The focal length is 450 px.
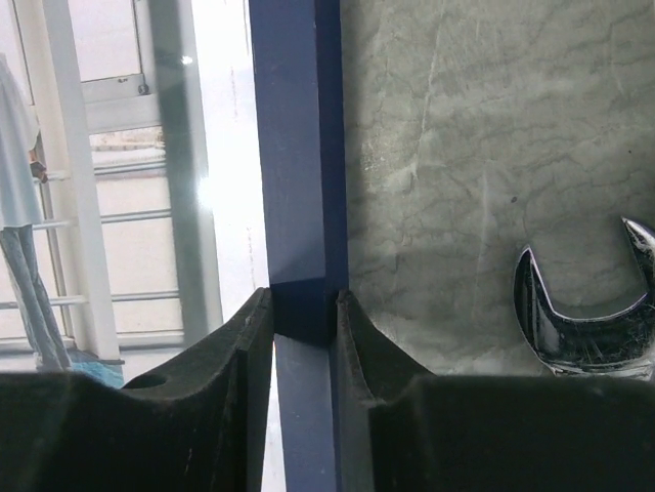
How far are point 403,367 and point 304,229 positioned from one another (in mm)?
60

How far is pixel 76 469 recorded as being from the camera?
36 millimetres

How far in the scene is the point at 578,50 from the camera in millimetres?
114

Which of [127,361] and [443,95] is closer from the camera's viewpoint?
[443,95]

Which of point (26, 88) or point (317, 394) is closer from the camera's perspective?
point (317, 394)

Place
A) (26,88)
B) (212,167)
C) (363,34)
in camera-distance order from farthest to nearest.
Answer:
1. (26,88)
2. (212,167)
3. (363,34)

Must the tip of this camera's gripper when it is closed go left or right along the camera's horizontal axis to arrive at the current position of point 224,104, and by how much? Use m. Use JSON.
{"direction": "left", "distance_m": 0.027}

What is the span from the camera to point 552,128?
0.12 metres

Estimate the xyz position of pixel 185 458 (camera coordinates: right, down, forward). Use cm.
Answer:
(-1.8, 2.6, 5.5)

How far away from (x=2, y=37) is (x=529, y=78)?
0.20 metres

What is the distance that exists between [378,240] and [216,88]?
0.07m

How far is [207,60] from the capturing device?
0.481 feet

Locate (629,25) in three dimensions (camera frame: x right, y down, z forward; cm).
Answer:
(7.5, -5.5, 10.9)

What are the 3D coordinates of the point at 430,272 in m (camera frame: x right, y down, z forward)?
(0.033, 0.008, 0.144)

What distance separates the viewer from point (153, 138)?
0.16 metres

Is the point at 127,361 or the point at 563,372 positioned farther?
the point at 127,361

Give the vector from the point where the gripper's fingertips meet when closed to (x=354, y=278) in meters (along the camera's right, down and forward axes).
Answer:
(0.017, -0.007, 0.006)

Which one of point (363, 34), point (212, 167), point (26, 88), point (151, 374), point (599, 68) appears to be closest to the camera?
point (151, 374)

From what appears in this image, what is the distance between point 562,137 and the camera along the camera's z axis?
12.1 centimetres

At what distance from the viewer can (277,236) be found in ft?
0.44

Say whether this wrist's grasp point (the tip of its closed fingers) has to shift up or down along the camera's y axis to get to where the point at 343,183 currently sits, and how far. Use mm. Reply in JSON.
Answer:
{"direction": "up", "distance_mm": 38}

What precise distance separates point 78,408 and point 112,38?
161 millimetres

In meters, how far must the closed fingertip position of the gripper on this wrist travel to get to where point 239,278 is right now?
0.03

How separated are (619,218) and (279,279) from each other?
0.320 feet

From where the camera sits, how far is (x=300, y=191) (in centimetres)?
13.0

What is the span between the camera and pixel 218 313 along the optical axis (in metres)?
0.17

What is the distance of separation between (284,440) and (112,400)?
0.409 feet
